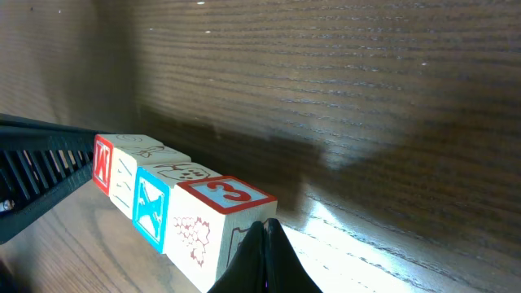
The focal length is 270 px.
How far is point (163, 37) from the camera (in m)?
0.165
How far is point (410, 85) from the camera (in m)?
0.097
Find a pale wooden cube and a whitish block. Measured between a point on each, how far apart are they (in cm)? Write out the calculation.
Pale wooden cube: pixel (107, 142), depth: about 14.5 cm
Whitish block: pixel (131, 157), depth: about 12.7 cm
Gap across the image: about 2.3 cm
Depth gap = 14.5 - 12.7 = 1.8 cm
Total distance = sqrt(gap across the image^2 + depth gap^2) = sqrt(2.3^2 + 1.8^2) = 2.9 cm
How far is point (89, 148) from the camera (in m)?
0.164
